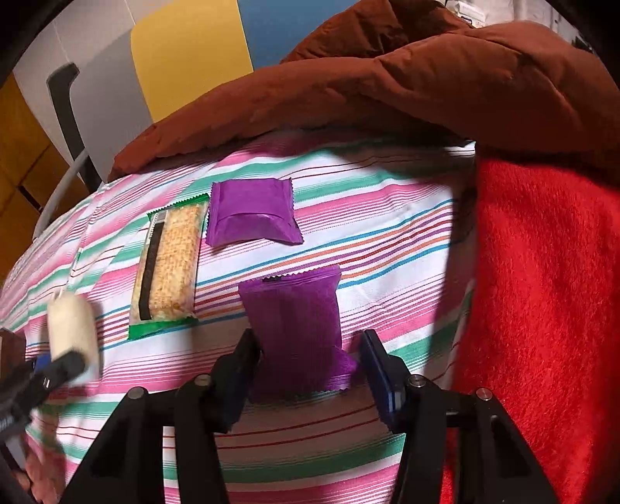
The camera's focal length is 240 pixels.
From the lens, the purple packet at (294,322) is about 99 millimeters away.
The camera is separated from the green-edged cracker pack at (168,268) by 138 millimeters.
Along the camera's viewing axis, the point at (382,77) is 105 millimeters out.
From where the picture was taken, the brown padded jacket at (387,85) is about 107 millimeters away.
The distance between the camera and the point at (331,392) comes out to 111 millimeters.
The camera is separated from the point at (386,309) by 124 millimeters.
In this image, the depth of the point at (268,454) is roughly 96 millimeters.
